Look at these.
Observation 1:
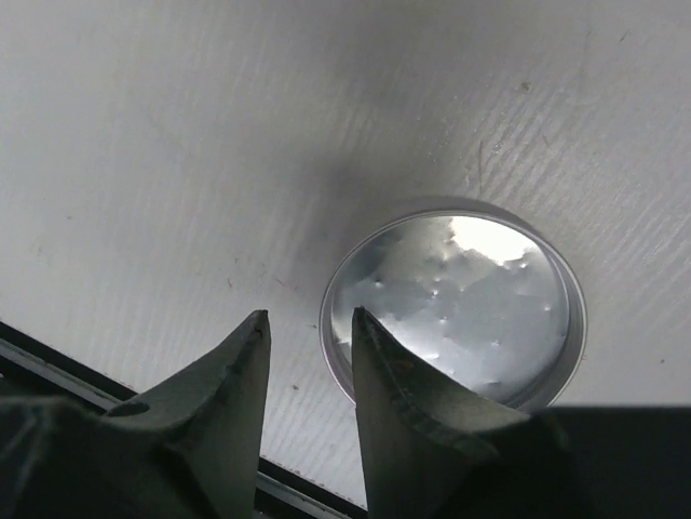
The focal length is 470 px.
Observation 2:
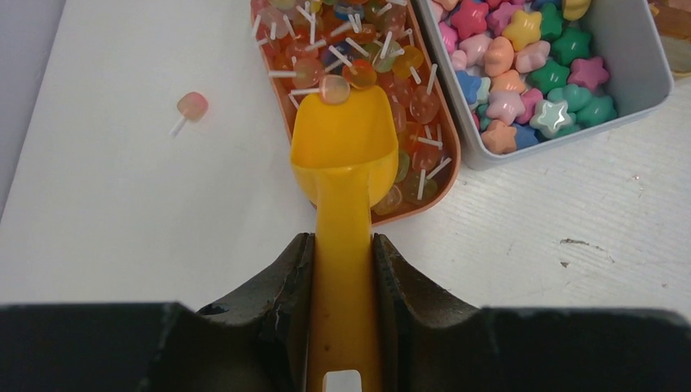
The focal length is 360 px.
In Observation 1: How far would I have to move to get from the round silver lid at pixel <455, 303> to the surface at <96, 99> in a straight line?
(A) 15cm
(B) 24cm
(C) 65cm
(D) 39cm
A
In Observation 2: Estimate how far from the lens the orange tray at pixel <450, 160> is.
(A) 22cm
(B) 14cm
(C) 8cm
A
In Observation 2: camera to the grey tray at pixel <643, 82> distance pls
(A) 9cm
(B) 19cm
B
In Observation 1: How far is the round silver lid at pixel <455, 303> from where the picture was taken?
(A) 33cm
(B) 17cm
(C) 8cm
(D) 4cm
B
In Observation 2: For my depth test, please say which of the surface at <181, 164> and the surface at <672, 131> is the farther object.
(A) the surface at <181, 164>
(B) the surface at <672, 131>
A
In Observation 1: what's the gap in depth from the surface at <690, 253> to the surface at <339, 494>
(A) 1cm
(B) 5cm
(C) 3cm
B
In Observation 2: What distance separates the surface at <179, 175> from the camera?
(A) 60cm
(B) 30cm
B
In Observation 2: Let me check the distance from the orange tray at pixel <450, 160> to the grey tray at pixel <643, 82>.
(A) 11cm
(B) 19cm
A
